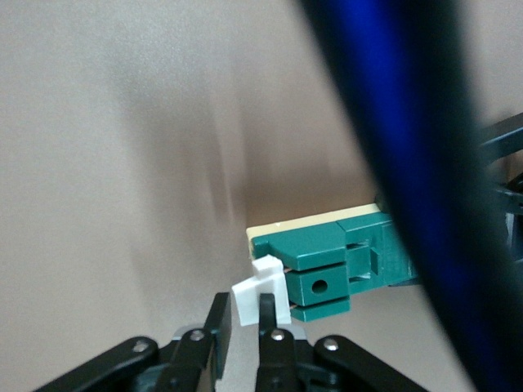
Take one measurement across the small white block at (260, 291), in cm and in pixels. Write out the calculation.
Physical span ≈ 2.6 cm
Edges: (235, 296), (286, 287)
Apparent span = √((286 - 235)² + (296 - 287)²) = 52 px
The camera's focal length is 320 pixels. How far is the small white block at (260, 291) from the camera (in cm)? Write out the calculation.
Depth = focal length × physical span / apparent span = 320 × 2.6 / 52 = 16.0 cm
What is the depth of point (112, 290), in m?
0.195
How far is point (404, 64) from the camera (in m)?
0.177
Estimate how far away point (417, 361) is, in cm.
25.1
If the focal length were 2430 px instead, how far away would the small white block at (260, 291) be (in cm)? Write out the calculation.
Depth = focal length × physical span / apparent span = 2430 × 2.6 / 52 = 121.5 cm
